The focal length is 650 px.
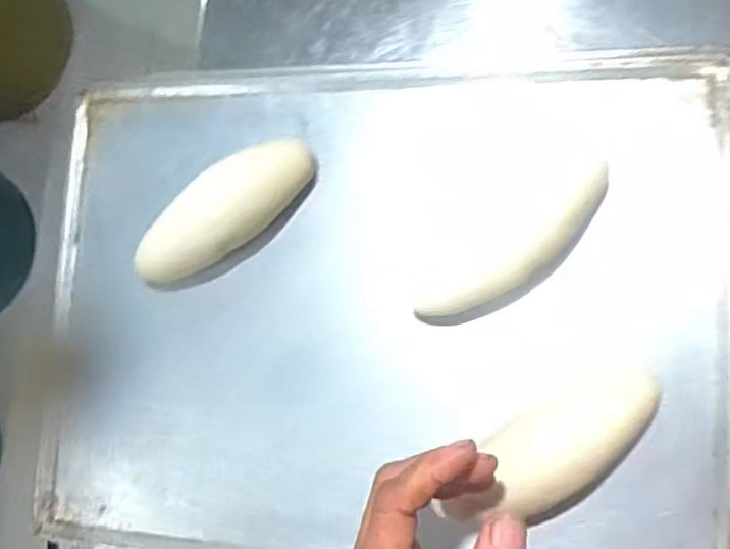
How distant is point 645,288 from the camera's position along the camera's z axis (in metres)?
0.388

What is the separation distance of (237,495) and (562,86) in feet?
1.118

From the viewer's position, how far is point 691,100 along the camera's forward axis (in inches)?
15.61

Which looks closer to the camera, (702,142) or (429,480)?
(429,480)

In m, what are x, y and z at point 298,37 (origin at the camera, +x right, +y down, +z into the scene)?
(-0.048, -0.172, 0.479)

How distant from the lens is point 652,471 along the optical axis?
377 millimetres

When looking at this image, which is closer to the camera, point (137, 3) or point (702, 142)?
point (702, 142)

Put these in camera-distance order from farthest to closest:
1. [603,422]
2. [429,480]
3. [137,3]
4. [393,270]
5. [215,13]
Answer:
[137,3], [215,13], [393,270], [603,422], [429,480]

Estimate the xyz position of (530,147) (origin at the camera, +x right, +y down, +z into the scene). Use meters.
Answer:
(0.104, -0.080, 0.411)

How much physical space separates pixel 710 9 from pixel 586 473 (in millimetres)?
303

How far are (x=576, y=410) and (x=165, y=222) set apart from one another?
0.919ft

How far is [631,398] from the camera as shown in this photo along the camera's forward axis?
36.5 cm

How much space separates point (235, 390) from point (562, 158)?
263mm

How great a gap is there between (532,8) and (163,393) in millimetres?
363

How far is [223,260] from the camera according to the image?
0.442 meters

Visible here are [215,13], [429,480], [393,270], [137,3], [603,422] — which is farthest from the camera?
[137,3]

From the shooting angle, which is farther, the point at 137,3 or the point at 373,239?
the point at 137,3

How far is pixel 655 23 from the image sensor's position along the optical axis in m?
0.423

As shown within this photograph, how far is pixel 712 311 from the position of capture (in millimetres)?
376

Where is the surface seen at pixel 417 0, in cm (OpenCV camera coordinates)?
(3.7, -19.3, 46.5)

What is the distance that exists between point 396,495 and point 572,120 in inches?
10.03

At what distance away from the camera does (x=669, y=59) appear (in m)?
0.403

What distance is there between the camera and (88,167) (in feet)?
1.617
